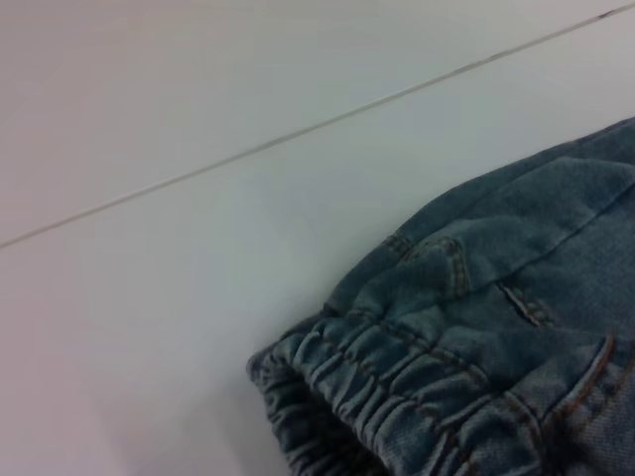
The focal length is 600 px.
### How far is point column 396, row 36 away from point column 157, row 101?
(A) 17.4 cm
(B) 29.8 cm
A

### Which is closer to where the photo was taken from, point column 396, row 36 or point column 254, row 223?
(A) point column 396, row 36
(B) point column 254, row 223
B

### How far back from the lens is point column 512, row 134?
(A) 17.7 cm
(B) 50.9 cm
(C) 35.8 cm
(D) 25.2 cm
C

### In this picture, how far from the camera is point column 585, row 31?
(A) 21.8 cm
(B) 43.5 cm
(C) 11.0 cm
B

